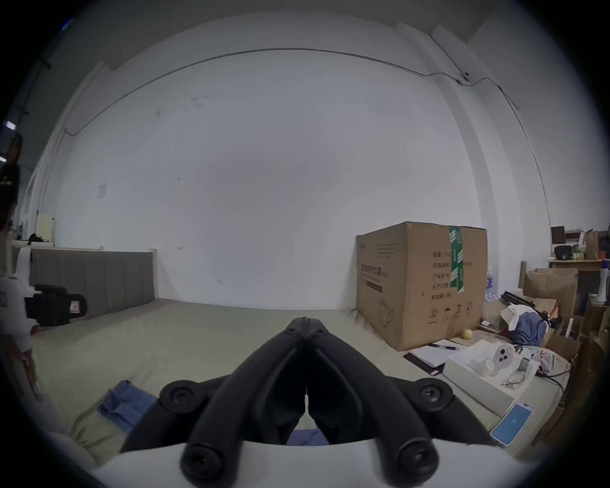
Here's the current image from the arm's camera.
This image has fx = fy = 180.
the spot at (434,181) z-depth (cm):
124.8
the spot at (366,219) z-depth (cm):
120.3
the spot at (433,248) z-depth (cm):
57.6
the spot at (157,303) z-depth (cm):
93.9
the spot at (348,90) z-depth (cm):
125.9
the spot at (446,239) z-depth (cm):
58.0
